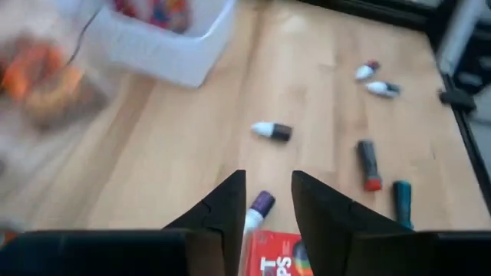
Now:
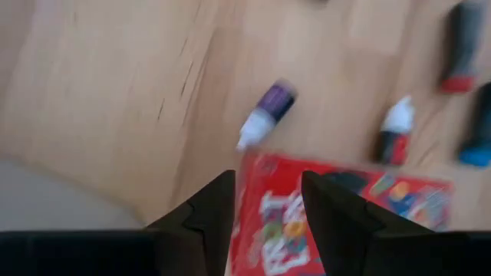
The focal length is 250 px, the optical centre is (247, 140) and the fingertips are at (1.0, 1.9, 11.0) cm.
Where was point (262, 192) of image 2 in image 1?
[260, 256]
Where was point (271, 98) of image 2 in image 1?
[260, 198]
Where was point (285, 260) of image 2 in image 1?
out of view
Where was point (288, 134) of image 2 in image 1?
[273, 225]
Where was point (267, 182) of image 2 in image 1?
[262, 249]
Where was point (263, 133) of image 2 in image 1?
[257, 222]
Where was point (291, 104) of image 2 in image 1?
[273, 203]
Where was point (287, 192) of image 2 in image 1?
[276, 255]
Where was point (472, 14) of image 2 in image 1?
[369, 146]
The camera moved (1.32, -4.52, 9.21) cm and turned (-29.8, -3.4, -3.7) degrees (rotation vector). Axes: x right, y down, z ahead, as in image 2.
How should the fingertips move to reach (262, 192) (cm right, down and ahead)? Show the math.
Same point in image 1: (260, 256)
Lens distortion: small
Corrected for the turn = (260, 256) rotated by (29.8, 3.4, 3.7) degrees = (271, 120)
Shift in y = 120 - 192 = -72 px
Pixels from centre = 120 - 140 = -20 px
Depth = (focal length * move down - pixels from centre * move ahead) / shift = (250 * (-4.52) - (-20) * 9.21) / (-72) = (-1130 - (-184.2)) / (-72) = -945.8 / (-72) = 13.1 cm
Right of the camera = (x - centre x) * depth / focal length = (262 - 247) * 13.1 / 250 = 0.8 cm
Down from the camera = (y - centre y) * depth / focal length = (192 - 140) * 13.1 / 250 = 2.7 cm
Offset = (right, down, depth) - fingertips = (0.8, 2.7, 13.1) - (1.0, 1.9, 11.0) = (-0.2, 0.8, 2.1) cm
Between the fingers? no
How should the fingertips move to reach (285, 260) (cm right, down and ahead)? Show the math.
Same point in image 1: out of view, so can't triangulate
Estimated depth: about 13.4 cm
Right of the camera = (x - centre x) * depth / focal length = (285 - 247) * 13.4 / 250 = 2.0 cm
Down from the camera = (y - centre y) * depth / focal length = (260 - 140) * 13.4 / 250 = 6.4 cm
Offset = (right, down, depth) - fingertips = (2.0, 6.4, 13.4) - (1.0, 1.9, 11.0) = (1.0, 4.5, 2.4) cm
Between the fingers? no
